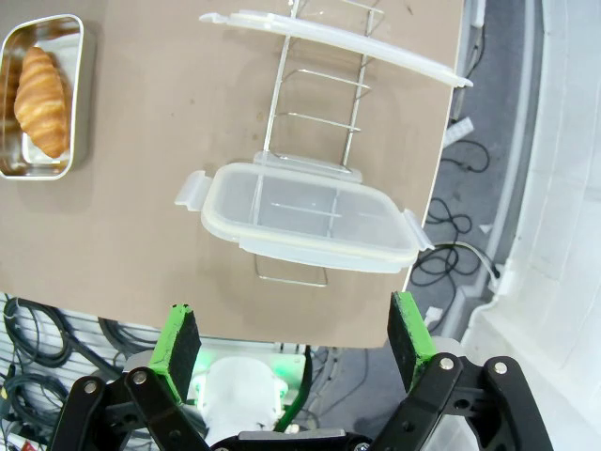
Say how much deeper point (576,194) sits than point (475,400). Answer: 985 millimetres
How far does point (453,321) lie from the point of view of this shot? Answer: 1612 millimetres
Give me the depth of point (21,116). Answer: 265 millimetres
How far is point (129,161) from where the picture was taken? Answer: 353 millimetres
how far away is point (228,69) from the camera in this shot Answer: 347 millimetres
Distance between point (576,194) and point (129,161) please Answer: 1490 millimetres
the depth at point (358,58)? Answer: 367 millimetres
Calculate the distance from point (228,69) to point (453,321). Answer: 1659 millimetres
